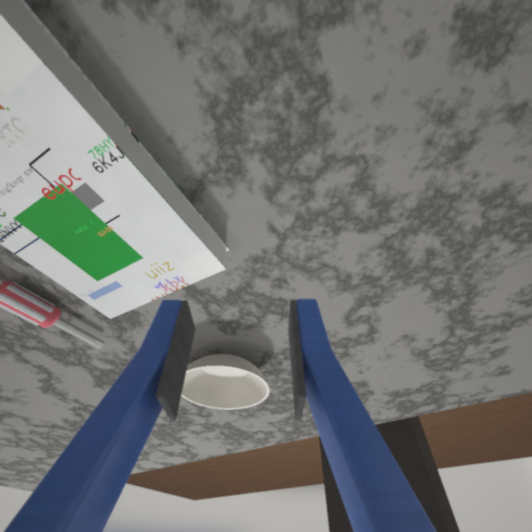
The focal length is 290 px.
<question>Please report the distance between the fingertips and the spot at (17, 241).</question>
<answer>Approximately 22.0 cm</answer>
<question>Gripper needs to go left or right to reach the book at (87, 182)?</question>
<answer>Left</answer>
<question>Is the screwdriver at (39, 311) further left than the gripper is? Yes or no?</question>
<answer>Yes</answer>
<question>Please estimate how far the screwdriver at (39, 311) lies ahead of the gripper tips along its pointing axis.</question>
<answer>Approximately 12.0 cm</answer>
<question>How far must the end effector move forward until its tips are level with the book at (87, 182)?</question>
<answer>Approximately 10.7 cm</answer>
